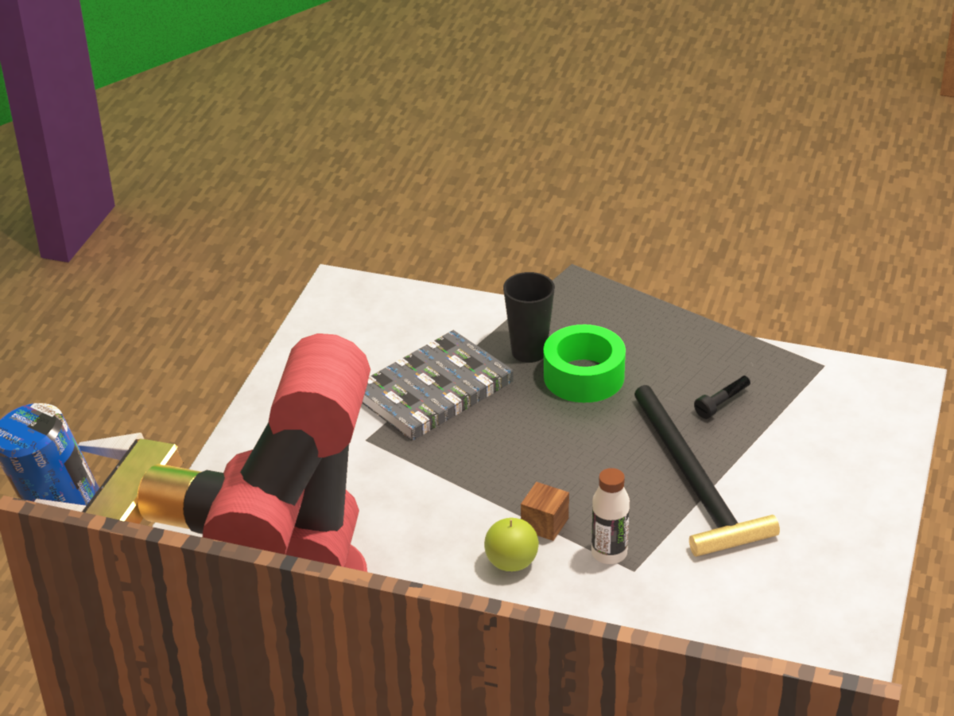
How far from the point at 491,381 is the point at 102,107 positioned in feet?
8.465

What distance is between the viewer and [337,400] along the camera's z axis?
1.969 metres

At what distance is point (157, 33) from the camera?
16.036 feet

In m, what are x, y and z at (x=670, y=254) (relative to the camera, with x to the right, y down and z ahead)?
(0.443, -0.237, 4.214)

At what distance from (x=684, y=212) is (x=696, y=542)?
218.9 cm

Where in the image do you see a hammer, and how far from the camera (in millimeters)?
[703,488], 2319 millimeters

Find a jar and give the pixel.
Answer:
(44, 457)

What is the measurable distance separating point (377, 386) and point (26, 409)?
1.722 ft

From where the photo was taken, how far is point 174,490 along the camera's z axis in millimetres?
2054

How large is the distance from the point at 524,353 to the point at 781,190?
2.012 meters

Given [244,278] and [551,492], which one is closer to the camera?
[551,492]

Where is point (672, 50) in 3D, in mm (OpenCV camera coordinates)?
(526, -825, 4949)

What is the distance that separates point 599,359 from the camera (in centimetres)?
255.5

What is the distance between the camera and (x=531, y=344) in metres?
2.538

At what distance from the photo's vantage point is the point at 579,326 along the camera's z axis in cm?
254.5

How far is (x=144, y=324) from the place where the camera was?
404.7 cm

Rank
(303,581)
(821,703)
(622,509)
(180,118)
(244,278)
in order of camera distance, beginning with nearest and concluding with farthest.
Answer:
(821,703) → (303,581) → (622,509) → (244,278) → (180,118)

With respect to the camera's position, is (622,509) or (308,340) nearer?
(308,340)

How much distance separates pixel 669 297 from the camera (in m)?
4.084
